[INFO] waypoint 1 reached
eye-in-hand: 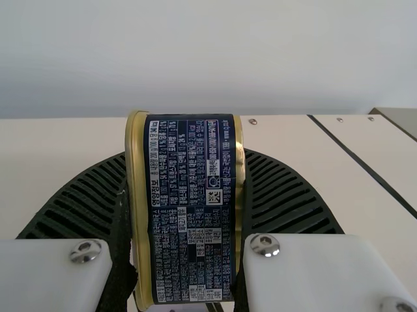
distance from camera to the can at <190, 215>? approximately 4.1 inches
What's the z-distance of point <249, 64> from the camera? approximately 16.5 inches
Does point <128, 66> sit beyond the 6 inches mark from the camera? yes
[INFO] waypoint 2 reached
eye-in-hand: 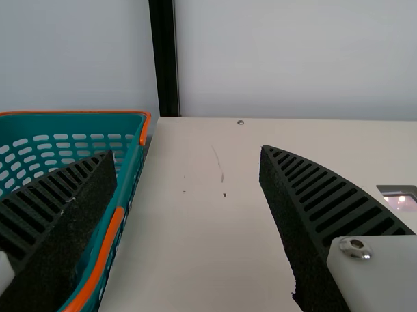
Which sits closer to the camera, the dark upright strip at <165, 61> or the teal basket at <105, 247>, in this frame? the teal basket
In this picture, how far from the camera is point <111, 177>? approximately 5.0 inches
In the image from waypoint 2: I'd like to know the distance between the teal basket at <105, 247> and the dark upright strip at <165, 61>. approximately 14.4 inches
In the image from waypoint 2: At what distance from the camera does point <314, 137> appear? approximately 20.4 inches
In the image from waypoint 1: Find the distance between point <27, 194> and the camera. approximately 8.8 inches
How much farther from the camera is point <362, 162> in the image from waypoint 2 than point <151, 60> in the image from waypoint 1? 4.7 inches
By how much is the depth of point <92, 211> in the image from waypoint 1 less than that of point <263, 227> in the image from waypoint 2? 10.6 inches
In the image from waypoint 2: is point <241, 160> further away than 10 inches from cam yes
